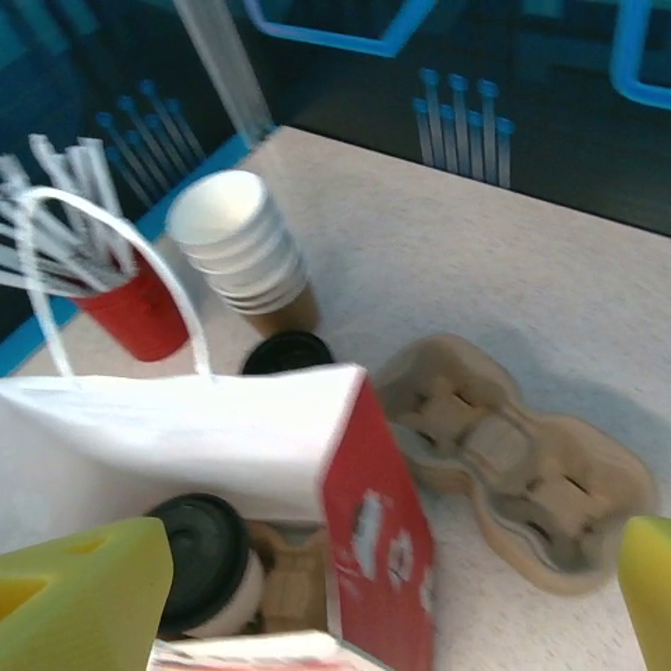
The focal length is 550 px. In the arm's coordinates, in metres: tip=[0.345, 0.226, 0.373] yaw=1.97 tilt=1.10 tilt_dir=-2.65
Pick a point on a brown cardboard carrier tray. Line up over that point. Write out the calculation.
Brown cardboard carrier tray: at (292, 575)
Spot straight below the gripper: below the image
Gap right in the image: about -0.133 m
Gap up in the image: about 0.073 m
Image right, in the arm's axes = (cos(yaw), sin(yaw)) = (cos(1.97), sin(1.97)) = (-0.389, 0.921)
Image up, in the arm's axes = (-sin(yaw), cos(yaw)) = (-0.921, -0.389)
Move = gap right * image right + gap up * image up = -0.133 * (-0.389, 0.921) + 0.073 * (-0.921, -0.389) = (-0.015, -0.151) m
Target = tip + move = (0.345, 0.226) + (-0.015, -0.151) = (0.330, 0.075) m
Length of the move = sqrt((-0.015)^2 + (-0.151)^2) = 0.152 m
Already lined up (within 0.02 m)? 0.152 >= 0.02, so no
